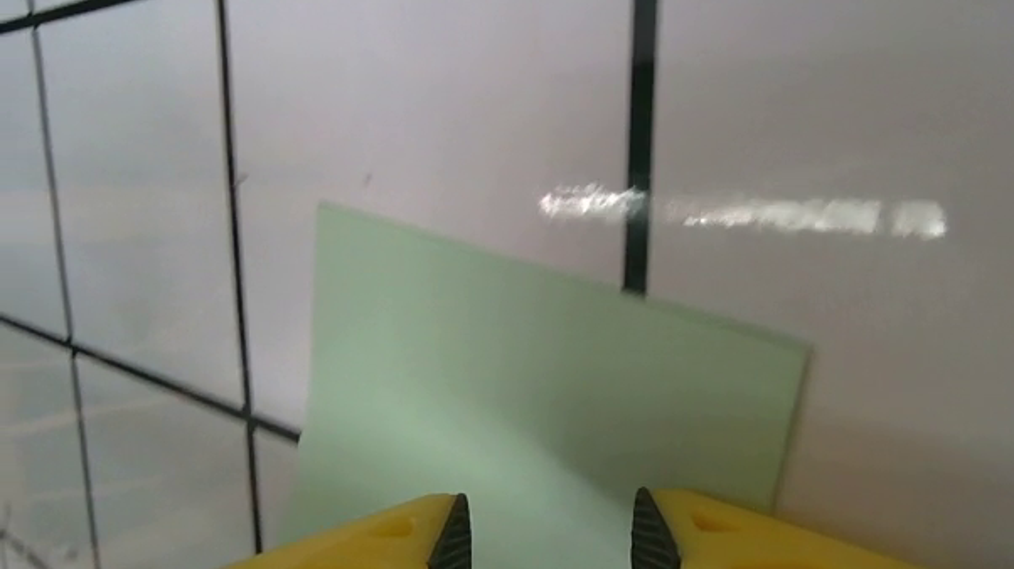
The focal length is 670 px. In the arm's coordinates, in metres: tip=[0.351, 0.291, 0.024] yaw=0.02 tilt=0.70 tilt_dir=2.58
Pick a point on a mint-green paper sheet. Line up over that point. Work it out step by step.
Mint-green paper sheet: pixel (523, 386)
Going straight down, the gripper lands at: (596, 495)
Offset right in the image ≈ -0.013 m
Offset up in the image ≈ 0.016 m
Image right, in the arm's axes = (cos(yaw), sin(yaw)) = (cos(0.02), sin(0.02)) = (1.000, 0.020)
Image up, in the arm's axes = (-sin(yaw), cos(yaw)) = (-0.020, 1.000)
Move = offset right × image right + offset up × image up = -0.013 × (1.000, 0.020) + 0.016 × (-0.020, 1.000) = (-0.013, 0.016) m
Goal = tip + move = (0.351, 0.291) + (-0.013, 0.016) = (0.338, 0.307) m
Distance to move = √((-0.013)² + 0.016²) = 0.021 m
Already lined up (within 0.02 m)? 0.021 ≥ 0.02, so no
